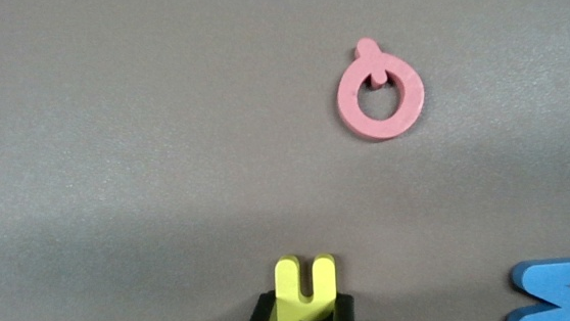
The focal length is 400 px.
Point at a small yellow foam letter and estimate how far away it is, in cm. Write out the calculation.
Position in the image: (296, 309)
Edges: (277, 301), (335, 298)
Size in the image = √((335 - 277)² + (301 - 298)²) = 58 px
Real size ≈ 2.2 cm
Distance from the camera = focal length · real size / size in the image = 400 · 2.2 / 58 = 15.2 cm
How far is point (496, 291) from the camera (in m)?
0.159
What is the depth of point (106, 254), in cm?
15.9
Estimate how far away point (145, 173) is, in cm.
15.9
